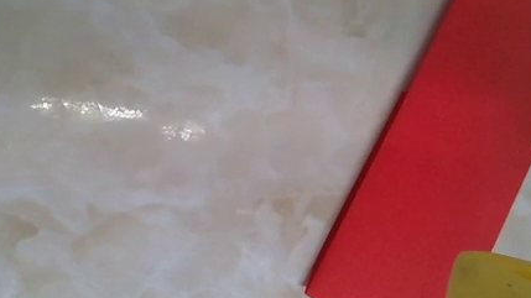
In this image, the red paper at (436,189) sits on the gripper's right.
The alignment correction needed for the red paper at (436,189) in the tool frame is 10.4 cm right and 6.3 cm down.
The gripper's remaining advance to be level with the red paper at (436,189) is 11.0 cm.
